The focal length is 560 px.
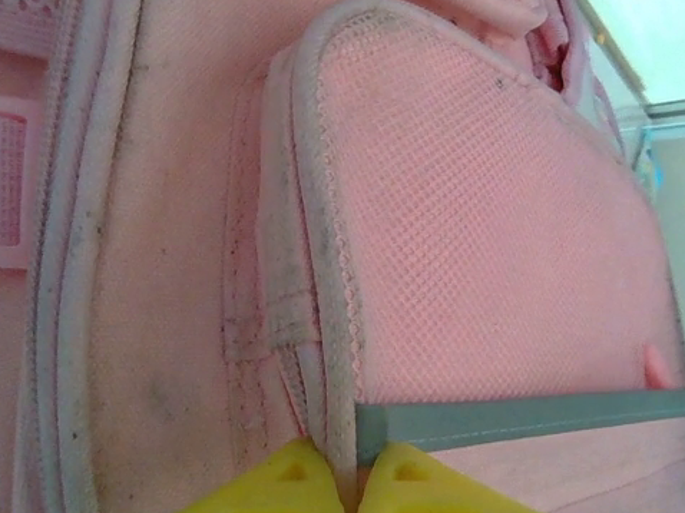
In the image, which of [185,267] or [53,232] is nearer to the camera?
[53,232]

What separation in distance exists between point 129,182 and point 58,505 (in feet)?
0.201

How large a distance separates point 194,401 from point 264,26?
0.303 ft

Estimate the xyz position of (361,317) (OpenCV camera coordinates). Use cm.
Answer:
(0.3, 1.1, 9.9)

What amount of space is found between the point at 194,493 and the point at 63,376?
39 mm

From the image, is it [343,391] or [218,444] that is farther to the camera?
[218,444]

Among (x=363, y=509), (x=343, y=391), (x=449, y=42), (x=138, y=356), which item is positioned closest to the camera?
(x=363, y=509)

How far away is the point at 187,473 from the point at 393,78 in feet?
0.309

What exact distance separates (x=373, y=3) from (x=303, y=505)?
0.099 metres

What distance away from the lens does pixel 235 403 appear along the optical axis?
0.123 meters

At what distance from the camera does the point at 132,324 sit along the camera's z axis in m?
0.112

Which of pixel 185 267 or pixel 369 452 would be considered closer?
pixel 369 452

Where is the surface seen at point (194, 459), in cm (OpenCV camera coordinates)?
(-3.2, 4.3, 11.9)

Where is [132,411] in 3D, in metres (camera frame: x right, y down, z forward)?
(-0.042, 0.031, 0.111)

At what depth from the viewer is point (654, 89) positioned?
28.38 inches

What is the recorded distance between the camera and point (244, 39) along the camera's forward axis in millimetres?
137

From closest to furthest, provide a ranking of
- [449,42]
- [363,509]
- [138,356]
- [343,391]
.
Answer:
[363,509] → [343,391] → [138,356] → [449,42]

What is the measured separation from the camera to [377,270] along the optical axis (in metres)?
0.107

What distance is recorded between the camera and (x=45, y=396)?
9.9cm

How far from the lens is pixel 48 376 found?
3.90 inches

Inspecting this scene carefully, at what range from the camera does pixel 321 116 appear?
0.340ft

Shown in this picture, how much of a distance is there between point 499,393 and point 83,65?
11.2 centimetres

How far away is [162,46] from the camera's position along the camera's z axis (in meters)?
0.119
